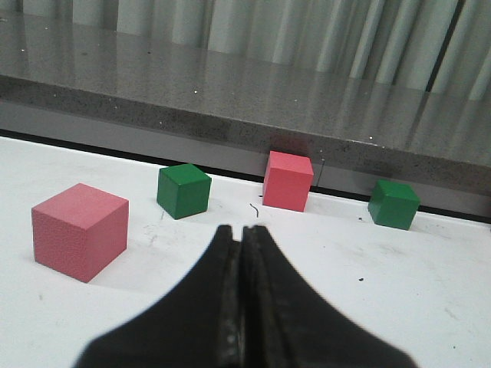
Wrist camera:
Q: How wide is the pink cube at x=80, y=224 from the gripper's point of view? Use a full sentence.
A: The span of the pink cube at x=80, y=224 from edge to edge is 9.4 centimeters.
